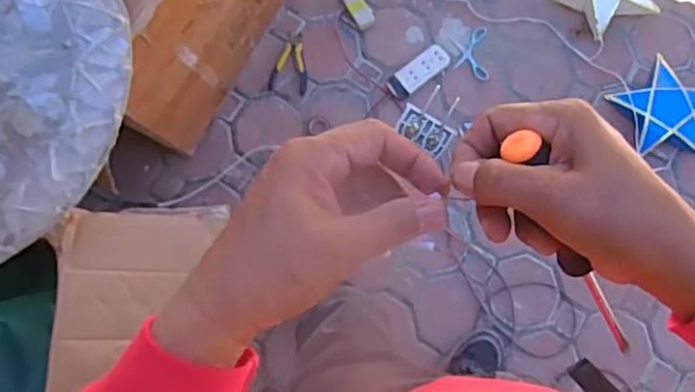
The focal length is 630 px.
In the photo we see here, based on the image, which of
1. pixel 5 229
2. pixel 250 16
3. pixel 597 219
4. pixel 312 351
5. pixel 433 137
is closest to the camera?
pixel 597 219

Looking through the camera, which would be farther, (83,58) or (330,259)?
(83,58)

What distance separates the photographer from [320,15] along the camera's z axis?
157.7 cm

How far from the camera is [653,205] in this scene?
0.280 metres

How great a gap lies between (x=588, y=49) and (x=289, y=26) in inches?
29.48

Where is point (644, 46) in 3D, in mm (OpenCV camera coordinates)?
(740, -370, 1451)

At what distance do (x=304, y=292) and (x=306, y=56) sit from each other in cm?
129.9

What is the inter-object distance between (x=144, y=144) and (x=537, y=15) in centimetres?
100.6

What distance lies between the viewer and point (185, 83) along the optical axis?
1.325m

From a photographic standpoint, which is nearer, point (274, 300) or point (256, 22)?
point (274, 300)

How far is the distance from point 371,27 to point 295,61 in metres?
0.205

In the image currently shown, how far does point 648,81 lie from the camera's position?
141.9 centimetres

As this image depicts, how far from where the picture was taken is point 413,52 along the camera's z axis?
1523 mm

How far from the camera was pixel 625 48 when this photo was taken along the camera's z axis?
1.451 meters

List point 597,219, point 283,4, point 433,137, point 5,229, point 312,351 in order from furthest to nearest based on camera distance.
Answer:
point 283,4, point 5,229, point 312,351, point 433,137, point 597,219

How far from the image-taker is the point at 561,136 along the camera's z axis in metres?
0.301

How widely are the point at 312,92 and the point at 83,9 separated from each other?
1.948ft

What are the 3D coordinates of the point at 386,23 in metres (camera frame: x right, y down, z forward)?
(0.101, -0.432, 1.534)

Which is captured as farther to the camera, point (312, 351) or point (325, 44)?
point (325, 44)

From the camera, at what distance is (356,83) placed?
59.98 inches

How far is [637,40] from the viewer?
4.764 ft

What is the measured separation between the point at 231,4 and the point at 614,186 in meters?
1.146

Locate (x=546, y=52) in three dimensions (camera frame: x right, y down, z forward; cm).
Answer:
(50.1, -35.9, 149.6)
